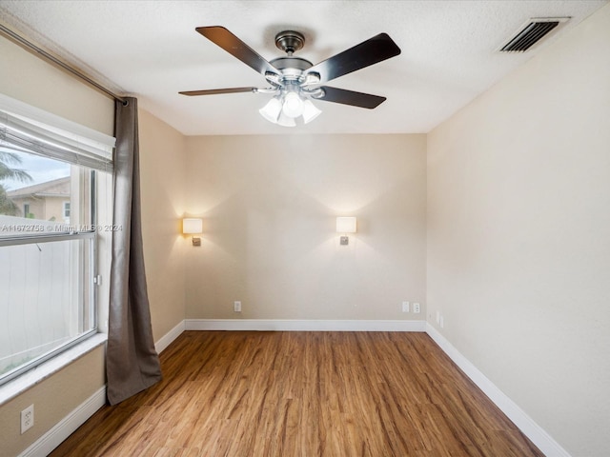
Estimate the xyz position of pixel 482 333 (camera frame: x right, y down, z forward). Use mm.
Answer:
(1502, 890, 2463)

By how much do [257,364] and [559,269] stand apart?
99.6 inches

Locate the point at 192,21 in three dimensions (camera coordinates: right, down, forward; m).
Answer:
(-0.60, -1.10, 1.55)

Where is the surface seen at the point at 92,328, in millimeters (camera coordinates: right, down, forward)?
(-1691, 802, 2324)

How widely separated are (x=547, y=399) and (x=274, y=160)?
3277 mm

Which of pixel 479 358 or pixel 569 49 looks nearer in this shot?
pixel 569 49

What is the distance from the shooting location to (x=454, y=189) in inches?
116

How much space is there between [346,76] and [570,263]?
1.84 meters

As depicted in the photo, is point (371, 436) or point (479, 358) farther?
point (479, 358)

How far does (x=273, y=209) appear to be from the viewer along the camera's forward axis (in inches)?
146

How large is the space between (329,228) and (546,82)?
2.40m

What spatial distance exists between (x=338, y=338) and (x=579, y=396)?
7.32ft

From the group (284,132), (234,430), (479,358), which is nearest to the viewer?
(234,430)

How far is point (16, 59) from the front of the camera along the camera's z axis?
1.61 m

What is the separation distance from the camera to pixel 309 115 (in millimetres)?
1861

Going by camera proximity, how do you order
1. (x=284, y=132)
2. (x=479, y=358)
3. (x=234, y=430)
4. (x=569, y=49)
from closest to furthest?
(x=569, y=49), (x=234, y=430), (x=479, y=358), (x=284, y=132)

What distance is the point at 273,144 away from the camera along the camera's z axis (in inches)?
145

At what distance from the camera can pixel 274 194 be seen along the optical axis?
3.69m

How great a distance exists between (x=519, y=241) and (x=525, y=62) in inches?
47.1

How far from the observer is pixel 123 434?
76.6 inches

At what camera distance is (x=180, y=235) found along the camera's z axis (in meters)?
3.60

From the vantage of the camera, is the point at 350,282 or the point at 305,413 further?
the point at 350,282

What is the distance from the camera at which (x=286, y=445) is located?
1.86 meters
